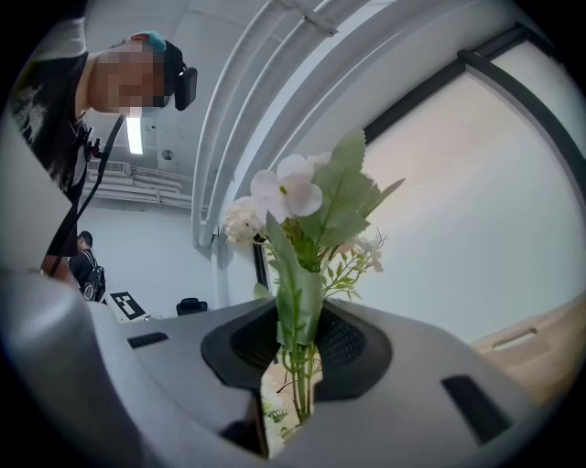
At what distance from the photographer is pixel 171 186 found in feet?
6.672

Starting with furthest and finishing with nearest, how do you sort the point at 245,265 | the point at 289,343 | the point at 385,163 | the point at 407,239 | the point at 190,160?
the point at 190,160
the point at 245,265
the point at 385,163
the point at 407,239
the point at 289,343

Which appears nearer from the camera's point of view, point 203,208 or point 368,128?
point 368,128

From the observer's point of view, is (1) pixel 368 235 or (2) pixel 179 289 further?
(2) pixel 179 289

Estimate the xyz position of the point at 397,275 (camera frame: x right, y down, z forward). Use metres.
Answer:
(0.531, 0.230, 0.600)

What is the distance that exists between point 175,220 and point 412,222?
3348 millimetres

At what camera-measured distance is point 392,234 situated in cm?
64.1

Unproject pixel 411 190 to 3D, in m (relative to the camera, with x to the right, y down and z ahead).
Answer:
(0.590, -0.206, 0.563)

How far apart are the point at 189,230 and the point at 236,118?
214.5 cm

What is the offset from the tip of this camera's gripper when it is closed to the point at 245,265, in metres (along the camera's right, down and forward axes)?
(-0.625, 0.392, 1.596)

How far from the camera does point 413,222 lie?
21.97 inches

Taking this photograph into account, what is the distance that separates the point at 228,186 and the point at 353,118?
114.2 centimetres

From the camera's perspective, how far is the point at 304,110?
0.727 m

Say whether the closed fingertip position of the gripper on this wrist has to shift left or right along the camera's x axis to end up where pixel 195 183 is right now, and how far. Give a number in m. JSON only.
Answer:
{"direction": "left", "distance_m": 0.891}

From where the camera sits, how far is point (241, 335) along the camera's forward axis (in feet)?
0.214

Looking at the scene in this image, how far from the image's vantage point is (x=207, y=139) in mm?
746

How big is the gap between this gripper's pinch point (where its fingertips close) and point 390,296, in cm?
78.7

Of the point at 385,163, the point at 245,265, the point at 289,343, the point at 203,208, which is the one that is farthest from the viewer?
the point at 203,208

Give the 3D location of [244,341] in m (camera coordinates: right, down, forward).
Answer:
(-0.030, 0.065, 0.066)

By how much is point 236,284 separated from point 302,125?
1.800 m

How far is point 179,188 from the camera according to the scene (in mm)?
2134

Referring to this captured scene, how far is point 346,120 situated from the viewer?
2.082ft

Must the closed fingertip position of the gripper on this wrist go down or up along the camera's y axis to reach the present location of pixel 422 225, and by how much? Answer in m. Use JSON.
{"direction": "up", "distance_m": 0.081}

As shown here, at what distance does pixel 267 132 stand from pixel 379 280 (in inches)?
46.54

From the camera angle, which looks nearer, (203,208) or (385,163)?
(385,163)

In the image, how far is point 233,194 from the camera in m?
1.396

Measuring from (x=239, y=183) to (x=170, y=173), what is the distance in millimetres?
2088
